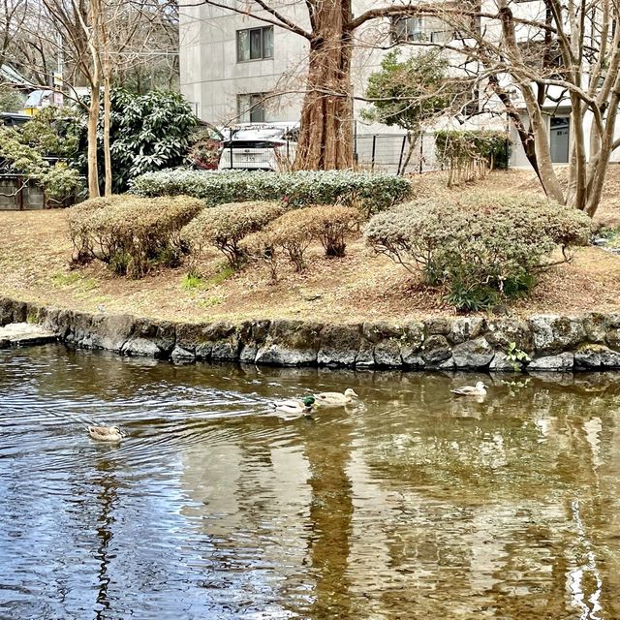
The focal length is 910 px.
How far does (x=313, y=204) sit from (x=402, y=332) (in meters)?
5.81

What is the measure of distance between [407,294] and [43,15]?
18877 mm

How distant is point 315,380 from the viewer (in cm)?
1151

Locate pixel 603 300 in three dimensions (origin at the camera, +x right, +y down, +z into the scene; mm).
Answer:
(4099, -129, 12766)

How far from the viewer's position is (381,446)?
342 inches

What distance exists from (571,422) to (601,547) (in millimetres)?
3533

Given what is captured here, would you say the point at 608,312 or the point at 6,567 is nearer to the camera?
the point at 6,567

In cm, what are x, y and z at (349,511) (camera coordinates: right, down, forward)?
(29, 152, 686)

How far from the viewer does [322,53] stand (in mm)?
19234

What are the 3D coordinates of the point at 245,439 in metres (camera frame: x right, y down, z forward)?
(-0.63, 1.27, 8.95)

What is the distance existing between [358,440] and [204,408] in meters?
2.08

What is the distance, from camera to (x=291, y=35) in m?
37.6

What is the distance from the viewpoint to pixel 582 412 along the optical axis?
9.85 metres

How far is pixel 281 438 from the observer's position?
899 cm

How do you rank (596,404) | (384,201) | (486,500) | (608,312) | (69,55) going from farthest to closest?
(69,55), (384,201), (608,312), (596,404), (486,500)

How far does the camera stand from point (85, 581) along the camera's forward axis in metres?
5.64

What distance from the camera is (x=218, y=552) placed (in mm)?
6113

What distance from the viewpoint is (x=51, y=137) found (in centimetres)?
2527

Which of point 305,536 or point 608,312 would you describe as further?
point 608,312

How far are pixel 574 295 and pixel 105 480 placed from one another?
7.73 m

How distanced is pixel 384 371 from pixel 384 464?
3.97 m

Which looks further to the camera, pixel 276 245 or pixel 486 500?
pixel 276 245

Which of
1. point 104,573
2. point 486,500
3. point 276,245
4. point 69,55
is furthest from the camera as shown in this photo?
point 69,55
